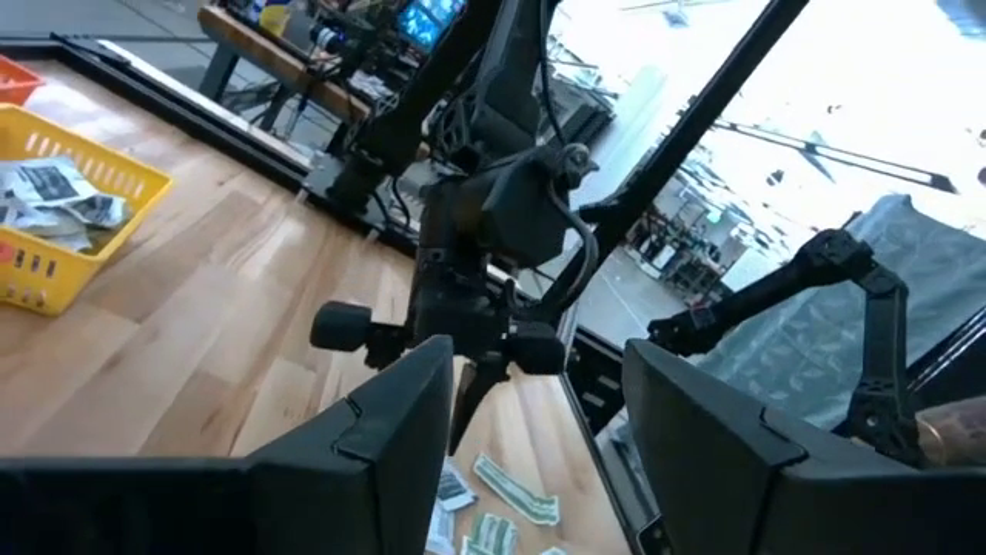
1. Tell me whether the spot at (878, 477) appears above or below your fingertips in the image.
Below.
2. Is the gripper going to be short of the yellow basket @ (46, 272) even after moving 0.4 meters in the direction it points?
No.
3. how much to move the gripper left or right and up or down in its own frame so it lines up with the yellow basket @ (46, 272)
Left 0.270 meters, then down 0.036 meters.
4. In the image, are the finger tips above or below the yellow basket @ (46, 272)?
Below.
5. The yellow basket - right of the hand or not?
No.
